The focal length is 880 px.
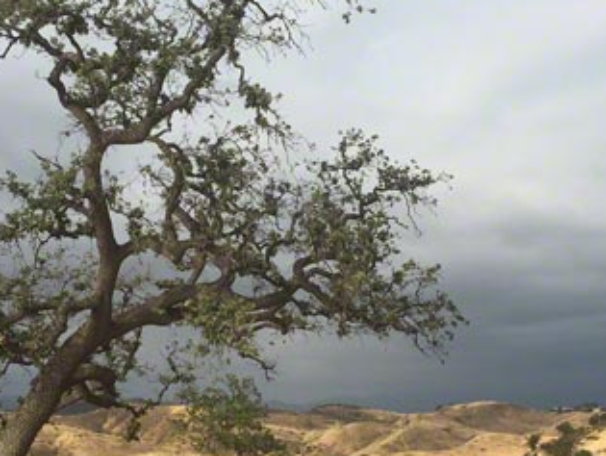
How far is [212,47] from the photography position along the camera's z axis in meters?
20.8

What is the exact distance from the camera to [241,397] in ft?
65.5

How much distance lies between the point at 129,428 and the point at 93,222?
19.9ft

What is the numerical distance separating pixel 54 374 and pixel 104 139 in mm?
5487

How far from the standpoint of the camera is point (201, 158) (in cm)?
2054

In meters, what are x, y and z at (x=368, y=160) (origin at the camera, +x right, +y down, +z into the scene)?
(1.62, -1.65, 21.89)

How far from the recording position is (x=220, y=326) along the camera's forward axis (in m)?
18.5

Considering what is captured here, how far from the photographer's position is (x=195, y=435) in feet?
84.7

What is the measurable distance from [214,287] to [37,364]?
435 centimetres

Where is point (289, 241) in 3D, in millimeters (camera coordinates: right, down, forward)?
(-326, 336, 21101)

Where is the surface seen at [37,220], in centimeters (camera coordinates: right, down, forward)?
(-571, -15, 1895)

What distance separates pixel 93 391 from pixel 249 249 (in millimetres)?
5360

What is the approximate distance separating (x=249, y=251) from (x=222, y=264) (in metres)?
0.71

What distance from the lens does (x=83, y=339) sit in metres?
20.1

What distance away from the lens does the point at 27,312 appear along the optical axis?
65.6 feet

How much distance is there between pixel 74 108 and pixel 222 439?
9870 millimetres

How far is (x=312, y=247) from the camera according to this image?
68.6ft

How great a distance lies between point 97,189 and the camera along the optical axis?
19.8 metres
